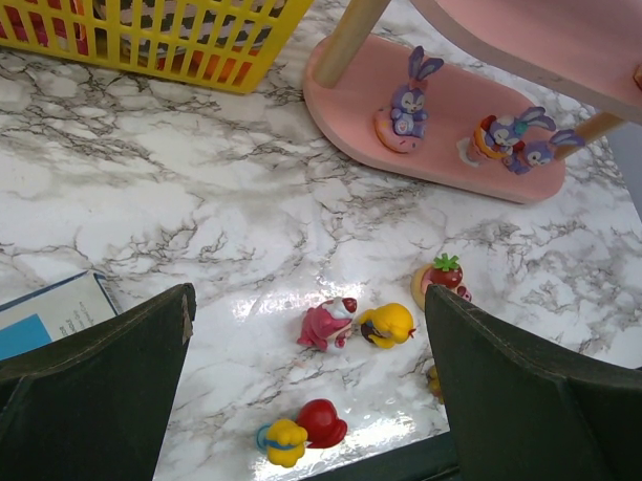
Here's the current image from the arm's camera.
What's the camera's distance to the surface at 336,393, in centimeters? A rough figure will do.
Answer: 37 centimeters
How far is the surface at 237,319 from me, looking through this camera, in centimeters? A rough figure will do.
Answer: 36 centimeters
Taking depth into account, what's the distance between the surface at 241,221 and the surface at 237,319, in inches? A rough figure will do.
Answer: 4 inches
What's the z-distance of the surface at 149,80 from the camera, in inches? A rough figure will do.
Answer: 16 inches
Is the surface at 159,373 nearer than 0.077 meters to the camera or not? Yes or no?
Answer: no
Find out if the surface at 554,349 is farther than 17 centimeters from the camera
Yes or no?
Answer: no
